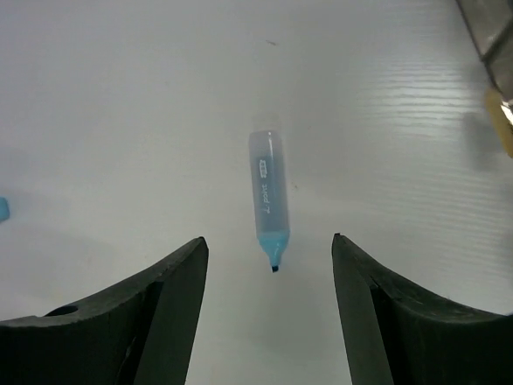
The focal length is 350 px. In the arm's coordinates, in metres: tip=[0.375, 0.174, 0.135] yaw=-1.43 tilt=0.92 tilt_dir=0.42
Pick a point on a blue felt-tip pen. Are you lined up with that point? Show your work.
Blue felt-tip pen: at (265, 143)
Spot straight below the gripper: (325, 223)
Gap right in the image: about -0.043 m
Gap up in the image: about 0.060 m
Image right, in the arm's axes = (cos(yaw), sin(yaw)) = (cos(-1.43), sin(-1.43)) = (0.140, -0.990)
Image up, in the arm's axes = (-sin(yaw), cos(yaw)) = (0.990, 0.140)
Move = gap right * image right + gap up * image up = -0.043 * (0.140, -0.990) + 0.060 * (0.990, 0.140) = (0.053, 0.051) m
New position = tip + move = (0.375, 0.174) + (0.053, 0.051) = (0.428, 0.225) m
Distance to move = sqrt(0.053^2 + 0.051^2) = 0.074 m
Lined up (within 0.02 m)? 0.074 >= 0.02, so no
